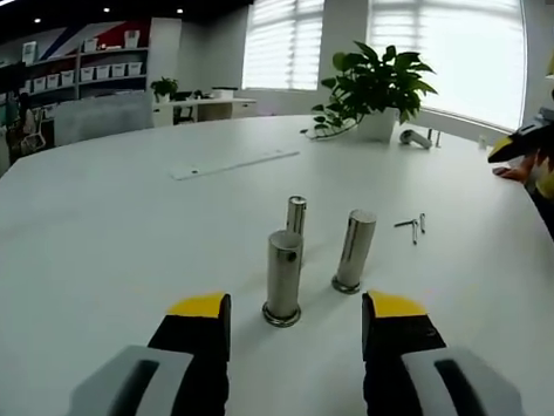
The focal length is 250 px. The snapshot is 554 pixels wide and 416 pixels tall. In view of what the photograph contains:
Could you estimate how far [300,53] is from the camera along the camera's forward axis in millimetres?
2878

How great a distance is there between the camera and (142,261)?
19.8cm

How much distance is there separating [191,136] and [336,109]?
47.0 cm

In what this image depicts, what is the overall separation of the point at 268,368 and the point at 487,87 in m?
2.54

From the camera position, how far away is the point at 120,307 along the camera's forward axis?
5.79 inches

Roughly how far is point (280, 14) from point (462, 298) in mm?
4055

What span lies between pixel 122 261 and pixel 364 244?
20.8 cm

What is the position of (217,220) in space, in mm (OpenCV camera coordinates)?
(-68, 15, 275)

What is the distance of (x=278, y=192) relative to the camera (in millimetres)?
351

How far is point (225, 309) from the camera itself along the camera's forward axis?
9.6 cm

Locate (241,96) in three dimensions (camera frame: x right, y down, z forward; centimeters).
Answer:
(-62.2, -188.8, 389.9)

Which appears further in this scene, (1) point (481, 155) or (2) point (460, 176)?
(1) point (481, 155)

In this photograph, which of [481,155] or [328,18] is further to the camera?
[328,18]

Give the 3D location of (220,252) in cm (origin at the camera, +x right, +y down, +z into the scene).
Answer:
(-5.2, 4.1, 22.2)

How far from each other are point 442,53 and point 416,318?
2.60m

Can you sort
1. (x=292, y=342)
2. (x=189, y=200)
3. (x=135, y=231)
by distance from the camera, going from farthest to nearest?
(x=189, y=200)
(x=135, y=231)
(x=292, y=342)

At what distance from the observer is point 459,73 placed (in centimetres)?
155.6

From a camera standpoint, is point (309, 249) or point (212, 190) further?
point (212, 190)

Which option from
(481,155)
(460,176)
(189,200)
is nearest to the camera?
(189,200)

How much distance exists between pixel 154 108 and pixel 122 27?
3.02 m

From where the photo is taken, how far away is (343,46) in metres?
2.32

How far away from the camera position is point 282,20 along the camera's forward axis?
2907 millimetres

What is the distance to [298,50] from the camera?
2.89 m
